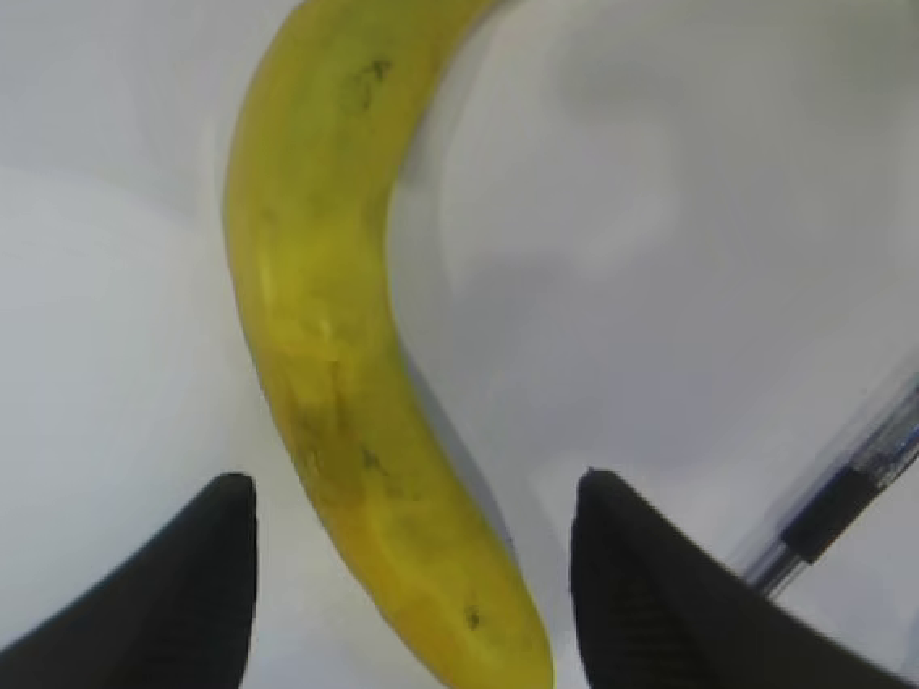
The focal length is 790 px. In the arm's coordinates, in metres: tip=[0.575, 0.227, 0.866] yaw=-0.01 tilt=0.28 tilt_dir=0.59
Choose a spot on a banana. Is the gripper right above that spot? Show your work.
Banana: at (348, 71)
Spot straight below the gripper: (360, 419)
Offset right in the picture ≈ -0.001 m
Offset up in the picture ≈ 0.071 m
Picture right, in the arm's axes = (cos(yaw), sin(yaw)) = (cos(-0.01), sin(-0.01)) = (1.000, -0.010)
Picture up, in the arm's axes = (-sin(yaw), cos(yaw)) = (0.010, 1.000)
Move = offset right · picture right + offset up · picture up = -0.001 · (1.000, -0.010) + 0.071 · (0.010, 1.000) = (0.000, 0.071) m
Goal = tip + move = (0.575, 0.227) + (0.000, 0.071) = (0.575, 0.298) m
Length of the move = √(0.000² + 0.071²) = 0.071 m
Lined up (within 0.02 m)? 0.071 ≥ 0.02, so no
